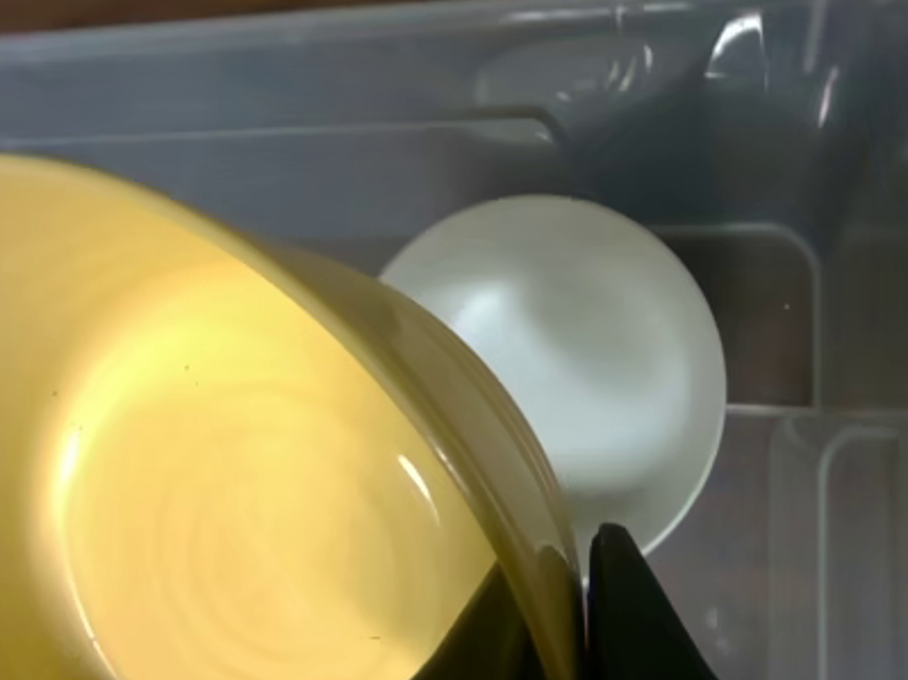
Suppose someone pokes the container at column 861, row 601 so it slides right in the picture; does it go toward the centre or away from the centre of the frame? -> Away from the centre
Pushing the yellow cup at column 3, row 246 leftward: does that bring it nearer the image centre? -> No
